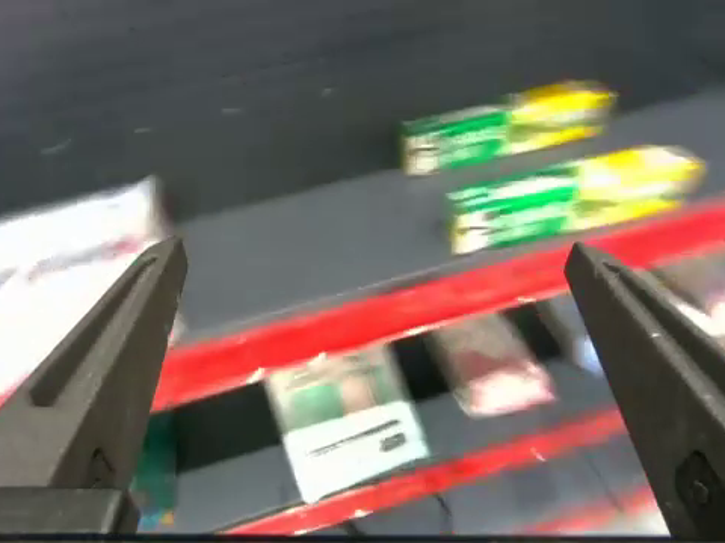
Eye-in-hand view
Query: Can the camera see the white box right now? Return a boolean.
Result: true
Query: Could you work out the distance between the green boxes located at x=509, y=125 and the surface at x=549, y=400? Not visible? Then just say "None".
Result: 42.2 centimeters
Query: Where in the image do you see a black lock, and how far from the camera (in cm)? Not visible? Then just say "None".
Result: None
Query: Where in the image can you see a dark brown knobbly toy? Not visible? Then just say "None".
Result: None
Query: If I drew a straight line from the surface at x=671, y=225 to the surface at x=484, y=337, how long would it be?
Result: I get 37.2 centimeters.
